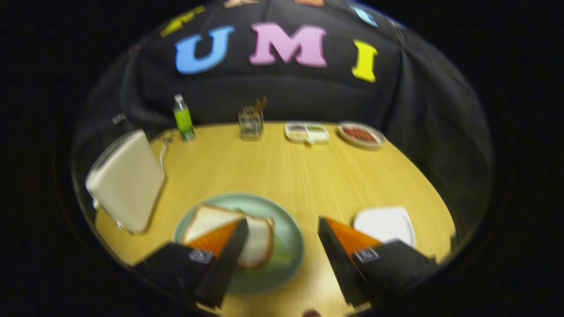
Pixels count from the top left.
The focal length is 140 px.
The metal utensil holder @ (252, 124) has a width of 82 mm.
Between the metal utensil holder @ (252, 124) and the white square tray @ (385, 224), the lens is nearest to the white square tray.
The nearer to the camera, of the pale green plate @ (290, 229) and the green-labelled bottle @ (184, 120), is the pale green plate.
